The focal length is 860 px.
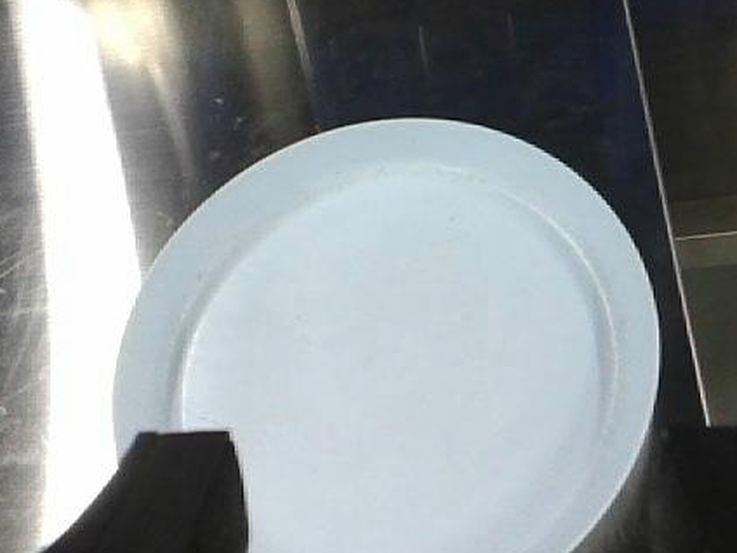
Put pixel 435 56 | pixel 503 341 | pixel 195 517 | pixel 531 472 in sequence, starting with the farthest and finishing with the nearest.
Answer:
pixel 435 56
pixel 503 341
pixel 531 472
pixel 195 517

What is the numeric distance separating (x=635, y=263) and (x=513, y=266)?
0.042 meters

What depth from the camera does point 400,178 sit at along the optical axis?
332 mm

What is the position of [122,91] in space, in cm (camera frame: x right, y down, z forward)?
(-11.1, -8.4, 40.3)

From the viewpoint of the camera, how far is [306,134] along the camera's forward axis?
0.365 meters

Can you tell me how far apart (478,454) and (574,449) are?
30 mm

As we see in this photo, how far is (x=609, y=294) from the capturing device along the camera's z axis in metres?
0.284

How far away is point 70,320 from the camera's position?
34.4 centimetres

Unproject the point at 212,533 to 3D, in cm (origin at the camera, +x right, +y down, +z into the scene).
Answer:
(-1.7, 2.8, 9.7)

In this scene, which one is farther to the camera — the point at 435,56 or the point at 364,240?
the point at 435,56

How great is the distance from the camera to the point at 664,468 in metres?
0.106

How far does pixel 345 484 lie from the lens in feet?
0.919

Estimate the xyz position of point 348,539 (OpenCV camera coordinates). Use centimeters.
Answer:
(-0.6, 8.1, 27.1)

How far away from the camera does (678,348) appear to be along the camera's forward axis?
0.913ft

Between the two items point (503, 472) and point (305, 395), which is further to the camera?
point (305, 395)

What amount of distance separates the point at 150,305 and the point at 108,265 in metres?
0.045

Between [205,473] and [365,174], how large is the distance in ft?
0.803

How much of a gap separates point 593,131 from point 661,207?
0.044 meters

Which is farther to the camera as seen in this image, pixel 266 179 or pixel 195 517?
pixel 266 179

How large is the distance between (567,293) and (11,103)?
0.905 feet

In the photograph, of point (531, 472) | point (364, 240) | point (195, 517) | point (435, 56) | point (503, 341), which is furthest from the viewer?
point (435, 56)

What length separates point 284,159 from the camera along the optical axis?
0.337m

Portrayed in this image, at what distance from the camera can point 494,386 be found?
283mm
